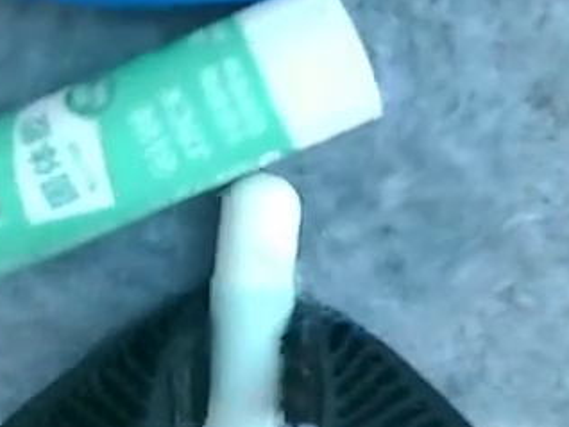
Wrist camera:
### Less than 20 cm from the camera: is that where the point at column 224, row 242 is?
Yes.

### Depth reading at the green-and-white glue stick at pixel column 65, row 168? [centimetres]
9.7

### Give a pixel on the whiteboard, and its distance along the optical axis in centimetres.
Not found.

